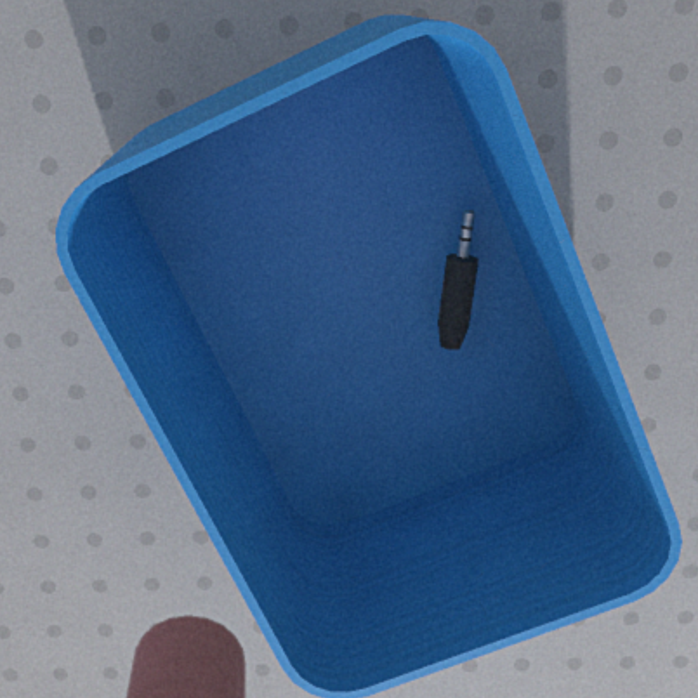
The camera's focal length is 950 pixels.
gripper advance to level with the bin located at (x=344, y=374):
18.7 cm
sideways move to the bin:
left: 0.2 cm
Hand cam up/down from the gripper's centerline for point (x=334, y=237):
up
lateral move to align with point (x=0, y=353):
left: 11.0 cm
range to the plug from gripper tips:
17.8 cm
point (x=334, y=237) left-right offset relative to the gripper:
left: 0.6 cm
